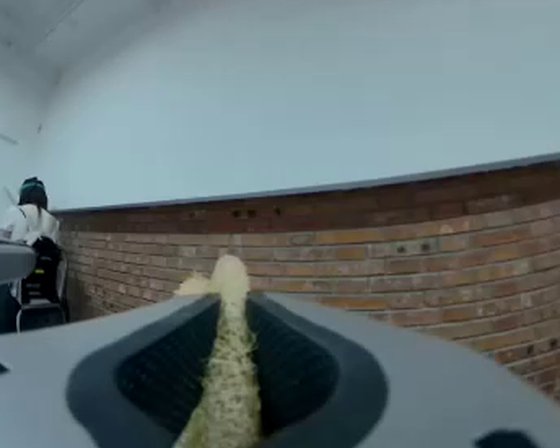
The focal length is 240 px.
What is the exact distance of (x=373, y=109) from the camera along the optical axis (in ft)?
2.554

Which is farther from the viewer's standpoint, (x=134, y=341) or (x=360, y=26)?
(x=360, y=26)

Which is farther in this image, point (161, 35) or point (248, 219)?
point (161, 35)

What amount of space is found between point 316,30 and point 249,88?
15.86 inches

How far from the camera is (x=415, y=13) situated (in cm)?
73.7

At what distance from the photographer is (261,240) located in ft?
3.307

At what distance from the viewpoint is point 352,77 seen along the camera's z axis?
31.88 inches

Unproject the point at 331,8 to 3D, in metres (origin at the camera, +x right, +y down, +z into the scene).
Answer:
(0.276, -0.943, 0.855)

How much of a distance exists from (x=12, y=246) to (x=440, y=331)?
1042 mm

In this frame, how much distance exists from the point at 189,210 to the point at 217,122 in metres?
0.445

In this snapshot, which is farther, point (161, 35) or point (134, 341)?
point (161, 35)

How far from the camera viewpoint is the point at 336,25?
2.762ft

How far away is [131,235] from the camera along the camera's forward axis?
1.247 metres

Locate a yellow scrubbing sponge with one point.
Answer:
(230, 385)

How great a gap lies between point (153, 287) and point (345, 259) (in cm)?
91.5

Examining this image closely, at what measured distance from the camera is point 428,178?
76.6 centimetres

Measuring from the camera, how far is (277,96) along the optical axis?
896 mm

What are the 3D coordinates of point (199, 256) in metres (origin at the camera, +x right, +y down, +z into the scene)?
(-0.360, 0.156, 1.088)
